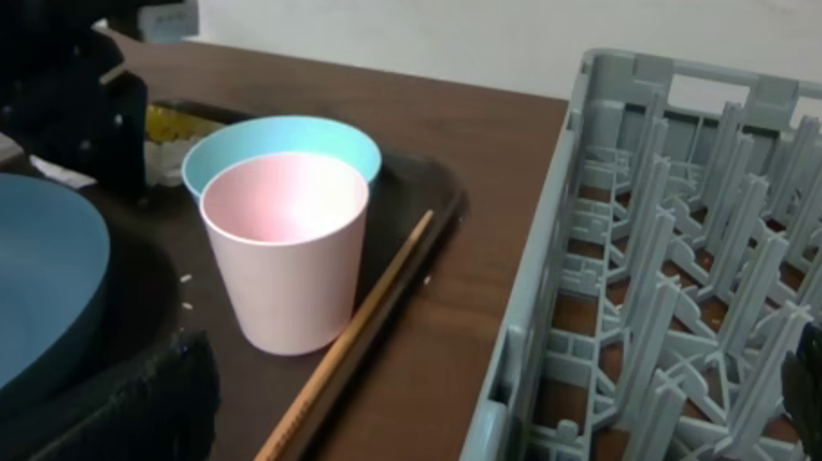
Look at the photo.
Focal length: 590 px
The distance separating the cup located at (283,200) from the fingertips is 235 mm.
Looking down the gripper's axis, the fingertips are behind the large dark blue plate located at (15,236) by 203 mm.
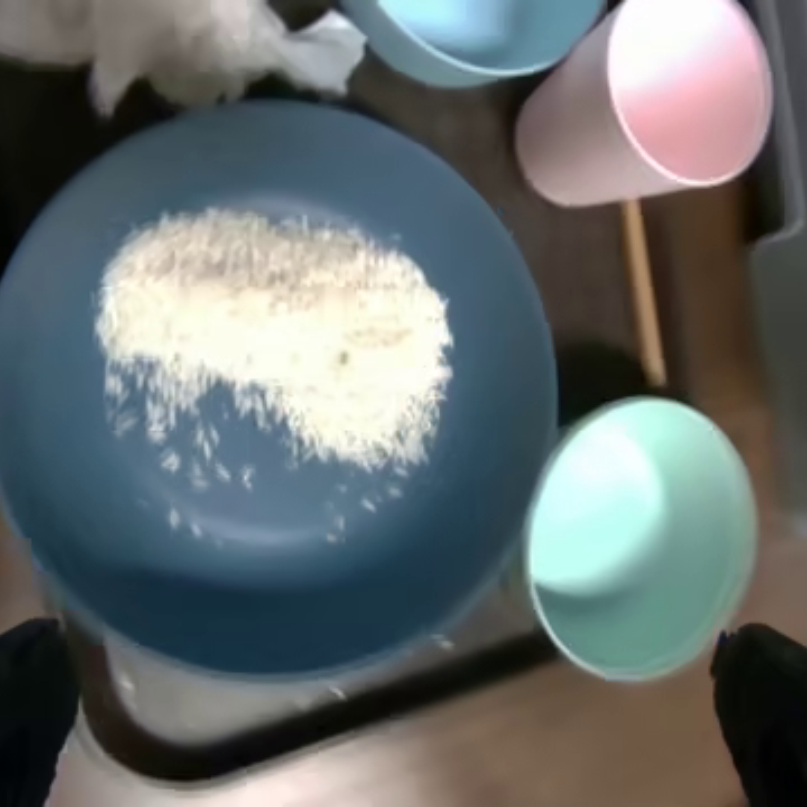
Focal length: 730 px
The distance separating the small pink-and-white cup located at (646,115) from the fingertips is 277 mm.
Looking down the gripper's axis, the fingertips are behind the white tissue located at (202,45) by 222 mm.
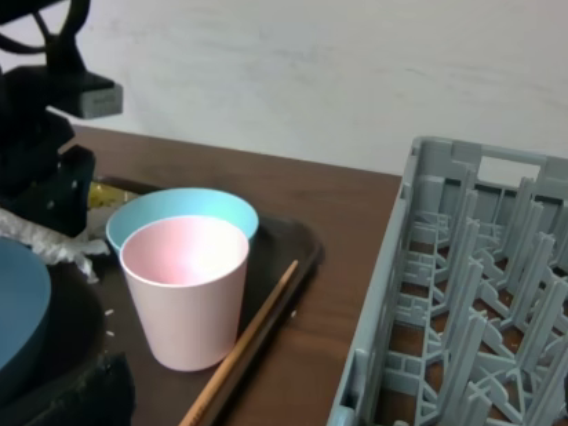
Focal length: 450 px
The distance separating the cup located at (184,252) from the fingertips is 235 mm.
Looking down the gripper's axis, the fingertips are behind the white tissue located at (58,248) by 249 mm.
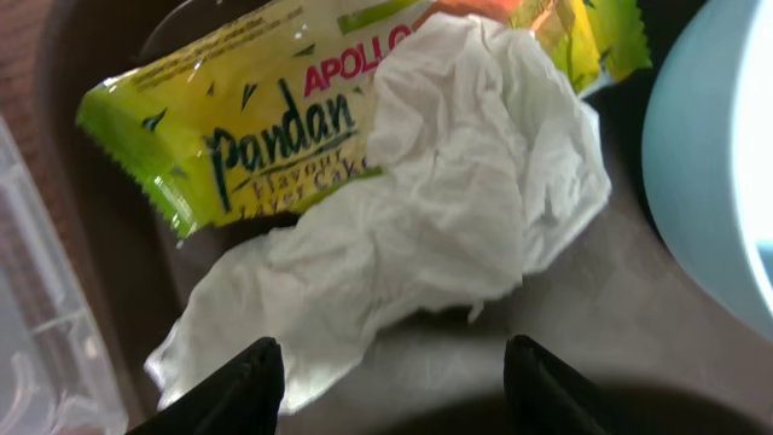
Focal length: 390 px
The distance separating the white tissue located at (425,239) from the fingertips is 31 mm.
